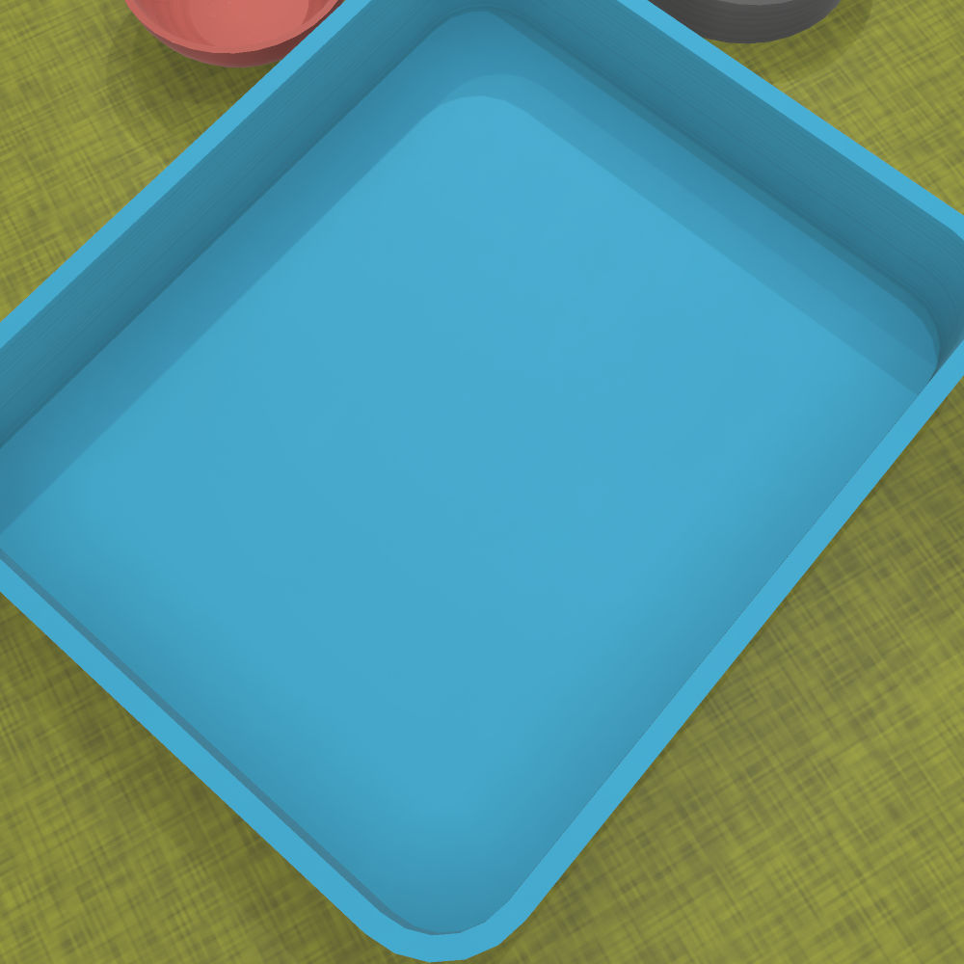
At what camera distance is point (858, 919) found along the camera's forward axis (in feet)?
1.388

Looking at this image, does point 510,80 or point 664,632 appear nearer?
point 664,632

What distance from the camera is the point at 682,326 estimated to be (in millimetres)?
489

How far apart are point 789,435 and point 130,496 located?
0.245 metres

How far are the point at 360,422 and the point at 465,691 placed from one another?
10.8cm

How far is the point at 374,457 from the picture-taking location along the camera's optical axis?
0.473m

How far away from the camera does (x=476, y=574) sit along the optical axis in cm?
45.9

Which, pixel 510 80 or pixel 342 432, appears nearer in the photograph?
pixel 342 432

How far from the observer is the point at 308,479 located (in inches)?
18.54

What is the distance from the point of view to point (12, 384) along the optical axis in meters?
0.455

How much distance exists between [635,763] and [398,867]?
0.309ft

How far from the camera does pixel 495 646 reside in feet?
1.477

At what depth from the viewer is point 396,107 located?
1.711 feet

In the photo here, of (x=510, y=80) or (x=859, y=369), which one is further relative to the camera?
(x=510, y=80)

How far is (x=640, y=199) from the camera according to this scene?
507 mm

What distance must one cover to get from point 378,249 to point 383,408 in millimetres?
67

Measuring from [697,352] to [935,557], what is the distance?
115 millimetres

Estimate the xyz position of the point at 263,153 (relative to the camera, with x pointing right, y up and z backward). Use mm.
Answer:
(-84, 126, -489)

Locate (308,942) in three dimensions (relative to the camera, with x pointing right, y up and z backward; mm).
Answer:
(-57, -152, -422)

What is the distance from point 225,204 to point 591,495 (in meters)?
0.180

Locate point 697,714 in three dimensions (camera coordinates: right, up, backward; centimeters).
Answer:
(7.5, -8.1, -44.5)

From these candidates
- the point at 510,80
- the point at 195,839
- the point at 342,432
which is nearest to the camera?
the point at 195,839

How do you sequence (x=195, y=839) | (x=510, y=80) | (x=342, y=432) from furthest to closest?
(x=510, y=80), (x=342, y=432), (x=195, y=839)
